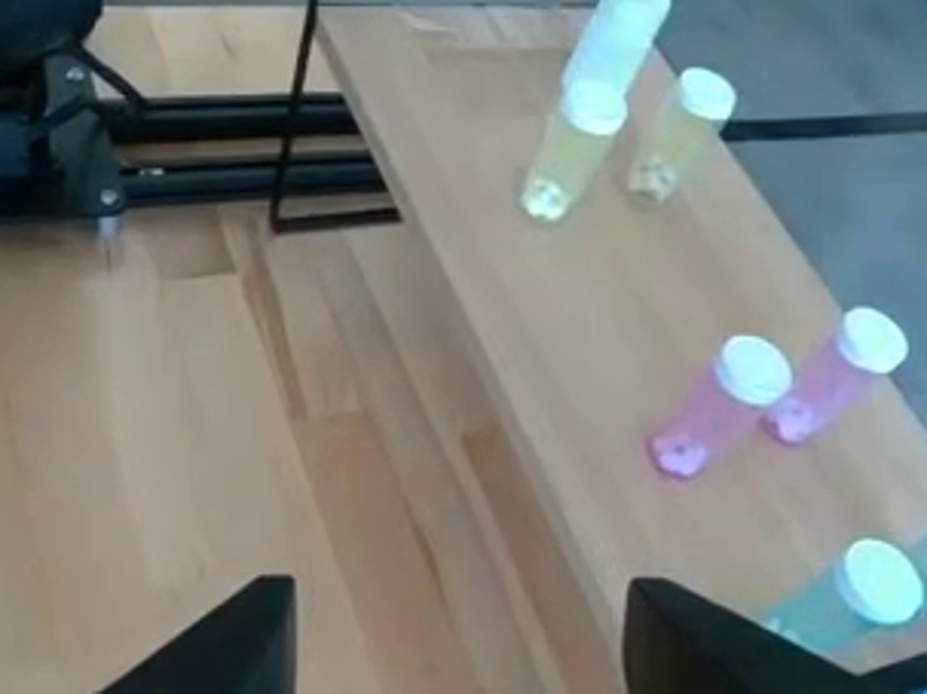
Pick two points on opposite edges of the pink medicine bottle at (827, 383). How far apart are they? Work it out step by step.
Actual size ≈ 6.3 cm
Opposite edges: (776, 436), (890, 321)
Size in pixels = √((890 − 776)² + (436 − 321)²) = 162 px
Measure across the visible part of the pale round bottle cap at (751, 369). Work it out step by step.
Actual size ≈ 2.8 cm
Opposite edges: (719, 354), (788, 388)
Size in pixels = √((788 − 719)² + (388 − 354)²) = 77 px
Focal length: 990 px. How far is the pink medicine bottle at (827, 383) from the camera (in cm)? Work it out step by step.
Distance from the camera = focal length × actual size / size in pixels = 990 × 6.3 / 162 = 38.5 cm
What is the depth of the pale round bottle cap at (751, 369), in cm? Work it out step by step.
Distance from the camera = focal length × actual size / size in pixels = 990 × 2.8 / 77 = 36.0 cm
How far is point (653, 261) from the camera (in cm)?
46.4
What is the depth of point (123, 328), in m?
0.553
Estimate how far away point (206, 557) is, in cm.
49.0
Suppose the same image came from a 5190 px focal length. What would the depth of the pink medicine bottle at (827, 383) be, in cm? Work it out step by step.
Distance from the camera = focal length × actual size / size in pixels = 5190 × 6.3 / 162 = 201.8 cm
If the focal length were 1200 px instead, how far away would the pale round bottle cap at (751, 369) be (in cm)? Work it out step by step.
Distance from the camera = focal length × actual size / size in pixels = 1200 × 2.8 / 77 = 43.6 cm
